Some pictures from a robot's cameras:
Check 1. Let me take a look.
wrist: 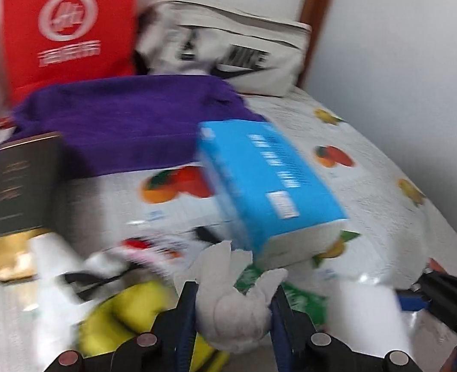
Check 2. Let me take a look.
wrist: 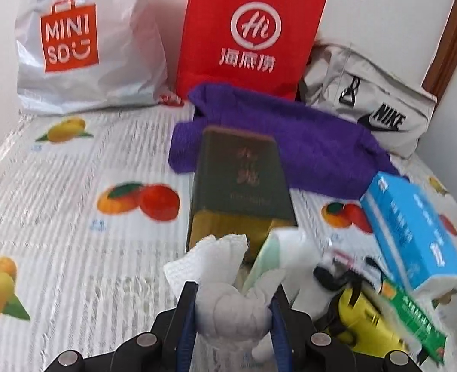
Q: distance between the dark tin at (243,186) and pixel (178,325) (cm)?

13.3

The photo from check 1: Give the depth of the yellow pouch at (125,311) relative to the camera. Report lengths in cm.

13.2

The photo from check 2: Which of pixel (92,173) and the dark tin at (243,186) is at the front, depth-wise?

dark tin at (243,186)

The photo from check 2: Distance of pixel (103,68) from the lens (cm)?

30.8

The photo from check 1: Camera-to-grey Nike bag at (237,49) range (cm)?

44.0

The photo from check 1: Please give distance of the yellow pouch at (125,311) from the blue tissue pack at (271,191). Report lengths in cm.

14.1

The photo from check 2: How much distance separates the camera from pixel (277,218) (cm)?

18.6

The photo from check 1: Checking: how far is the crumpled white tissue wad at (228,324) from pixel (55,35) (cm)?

45.1

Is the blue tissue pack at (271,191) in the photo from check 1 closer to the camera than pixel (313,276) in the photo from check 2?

nope

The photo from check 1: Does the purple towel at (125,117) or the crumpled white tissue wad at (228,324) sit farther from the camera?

purple towel

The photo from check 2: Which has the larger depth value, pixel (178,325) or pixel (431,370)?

pixel (431,370)

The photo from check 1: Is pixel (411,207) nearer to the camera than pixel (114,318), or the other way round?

pixel (114,318)

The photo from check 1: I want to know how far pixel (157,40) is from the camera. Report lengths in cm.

41.3

